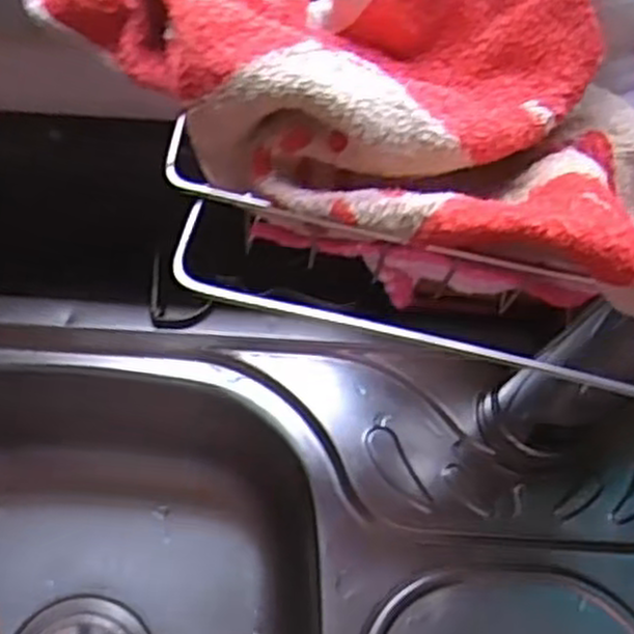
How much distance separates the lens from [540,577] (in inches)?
17.48

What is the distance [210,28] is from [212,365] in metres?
0.29

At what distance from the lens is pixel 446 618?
432mm

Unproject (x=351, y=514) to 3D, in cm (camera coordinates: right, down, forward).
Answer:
(1.9, 11.1, 45.3)

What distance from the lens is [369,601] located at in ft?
1.42

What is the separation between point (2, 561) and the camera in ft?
1.88

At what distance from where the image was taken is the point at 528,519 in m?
0.45

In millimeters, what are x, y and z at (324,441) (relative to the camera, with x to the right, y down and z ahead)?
(4, 72, 466)

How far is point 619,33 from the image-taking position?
270mm

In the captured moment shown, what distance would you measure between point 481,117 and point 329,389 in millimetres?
266

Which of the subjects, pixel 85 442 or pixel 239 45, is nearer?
pixel 239 45

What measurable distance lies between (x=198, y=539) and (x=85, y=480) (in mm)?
96

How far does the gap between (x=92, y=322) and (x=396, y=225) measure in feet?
0.96

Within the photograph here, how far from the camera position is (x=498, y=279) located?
24.8 centimetres

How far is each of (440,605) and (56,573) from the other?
0.30 m

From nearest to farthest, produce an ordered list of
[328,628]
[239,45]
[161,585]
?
[239,45]
[328,628]
[161,585]

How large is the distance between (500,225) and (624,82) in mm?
106

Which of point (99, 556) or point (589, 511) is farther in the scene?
point (99, 556)

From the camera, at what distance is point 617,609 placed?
43.7 cm

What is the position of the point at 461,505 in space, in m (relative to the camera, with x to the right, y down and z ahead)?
(0.080, 0.106, 0.455)

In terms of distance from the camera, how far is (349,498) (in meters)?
0.46

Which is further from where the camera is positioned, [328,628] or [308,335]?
[308,335]

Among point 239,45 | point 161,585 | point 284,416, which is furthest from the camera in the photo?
point 161,585
